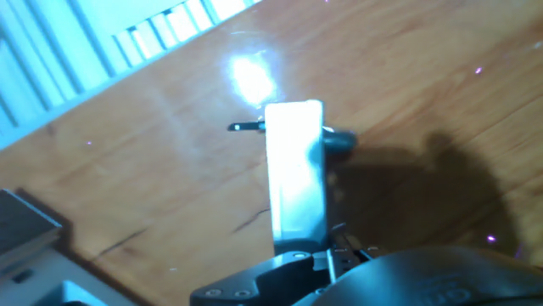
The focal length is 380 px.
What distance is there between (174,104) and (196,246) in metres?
0.177

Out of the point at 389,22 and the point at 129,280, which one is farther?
the point at 129,280

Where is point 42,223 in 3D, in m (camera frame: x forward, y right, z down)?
(0.429, -0.261, 0.076)

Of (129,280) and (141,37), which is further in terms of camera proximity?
(129,280)

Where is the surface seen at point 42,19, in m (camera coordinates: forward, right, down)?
(0.448, -0.273, -0.157)

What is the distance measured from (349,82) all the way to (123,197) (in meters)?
0.307

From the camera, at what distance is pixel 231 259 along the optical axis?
47.8 cm

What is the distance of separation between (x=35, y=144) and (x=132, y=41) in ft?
0.566

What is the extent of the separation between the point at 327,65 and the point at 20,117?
37.2cm

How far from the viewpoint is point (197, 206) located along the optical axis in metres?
0.471

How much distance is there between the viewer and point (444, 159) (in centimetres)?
46.1

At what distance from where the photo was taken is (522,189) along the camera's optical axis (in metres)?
0.464

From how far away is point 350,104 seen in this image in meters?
0.455

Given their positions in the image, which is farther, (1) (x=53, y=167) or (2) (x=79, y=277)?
(1) (x=53, y=167)

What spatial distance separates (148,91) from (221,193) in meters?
0.148

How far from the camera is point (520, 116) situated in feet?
1.490

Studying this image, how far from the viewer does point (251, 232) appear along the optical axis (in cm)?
47.4

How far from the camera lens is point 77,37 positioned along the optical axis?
45.0 centimetres

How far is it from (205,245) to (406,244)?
248 millimetres

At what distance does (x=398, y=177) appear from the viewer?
46.5cm

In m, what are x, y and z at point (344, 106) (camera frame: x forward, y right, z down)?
(0.456, 0.081, -0.057)
